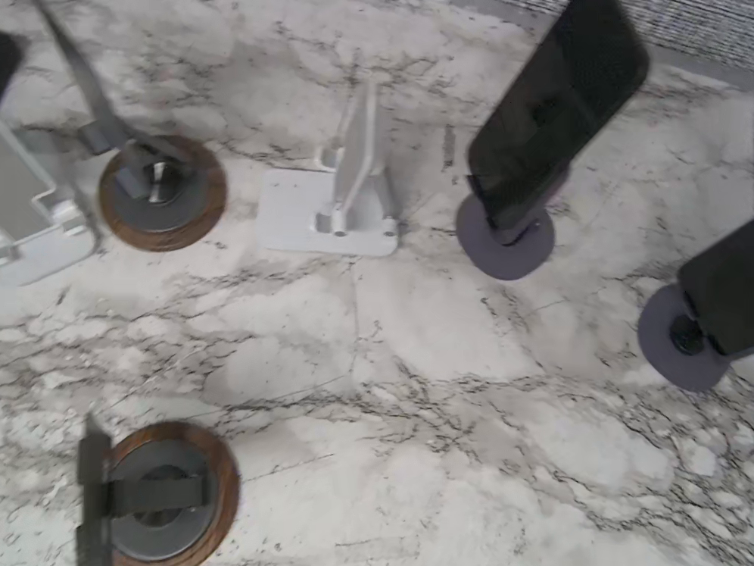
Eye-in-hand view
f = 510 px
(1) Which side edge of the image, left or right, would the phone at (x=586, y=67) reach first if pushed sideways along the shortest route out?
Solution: right
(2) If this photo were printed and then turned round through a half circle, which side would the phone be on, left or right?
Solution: left
